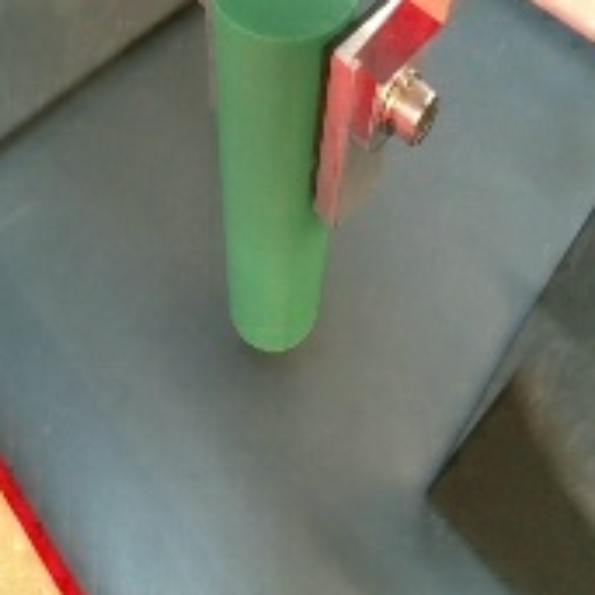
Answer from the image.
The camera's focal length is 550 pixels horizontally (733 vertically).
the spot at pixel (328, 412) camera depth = 20.9 centimetres
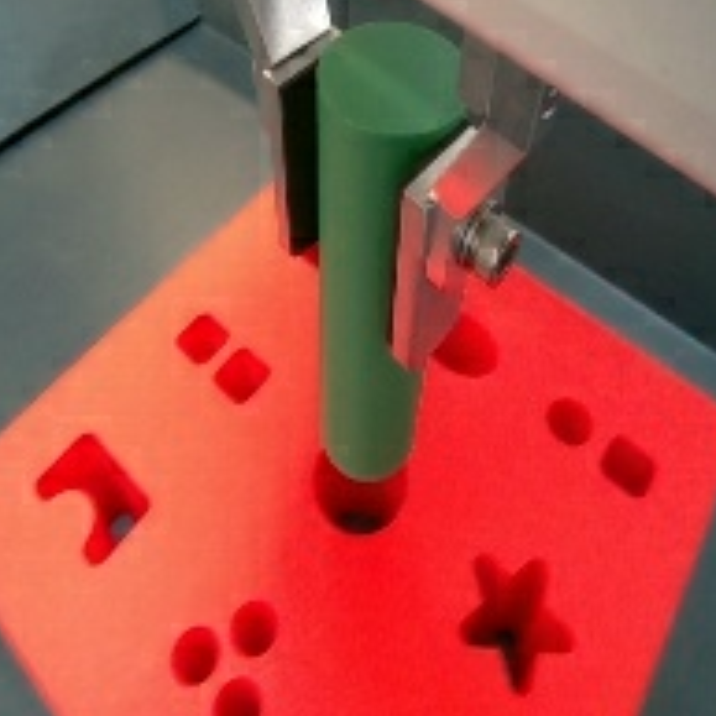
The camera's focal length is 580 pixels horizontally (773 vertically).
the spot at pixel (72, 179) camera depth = 38.5 centimetres
